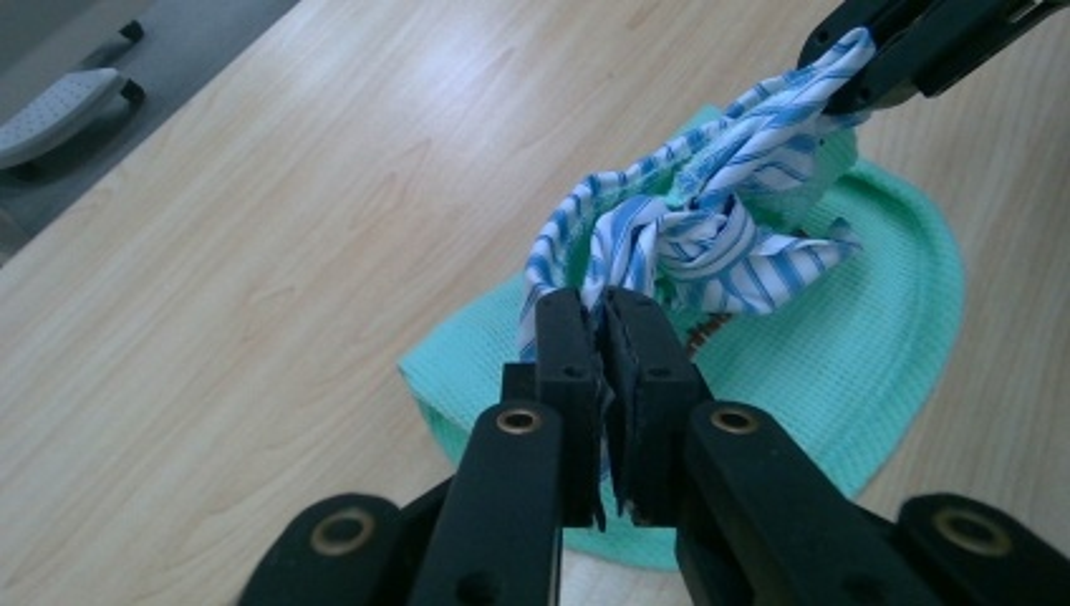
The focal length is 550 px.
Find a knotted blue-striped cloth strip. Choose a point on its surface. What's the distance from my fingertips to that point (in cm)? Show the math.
Where the fingertips would meet: pixel (584, 313), depth ≈ 11.2 cm
Knotted blue-striped cloth strip: pixel (652, 231), depth ≈ 11.0 cm
Ahead = object depth - fingertip depth = 11.0 - 11.2 = -0.2 cm
Right of the fingertips ≈ 1.4 cm
Down from the fingertips ≈ -1.6 cm
Straight-line distance = √(ahead² + right² + down²) = √((-0.2)² + 1.4² + (-1.6)²) = 2.1 cm
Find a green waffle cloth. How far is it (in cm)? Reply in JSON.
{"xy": [834, 359], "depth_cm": 17.7}
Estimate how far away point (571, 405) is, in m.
0.078
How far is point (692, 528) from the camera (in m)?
0.072
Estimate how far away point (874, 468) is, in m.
0.160
